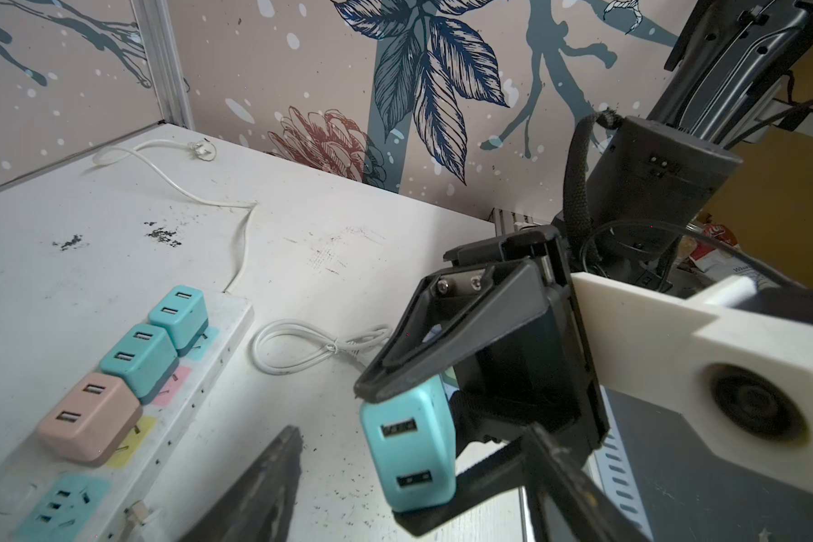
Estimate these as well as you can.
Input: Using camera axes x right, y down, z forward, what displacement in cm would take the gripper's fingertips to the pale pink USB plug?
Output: (-20.9, 4.5, 11.0)
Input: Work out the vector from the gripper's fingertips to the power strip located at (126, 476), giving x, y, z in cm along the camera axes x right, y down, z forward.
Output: (-20.3, 9.3, 12.6)
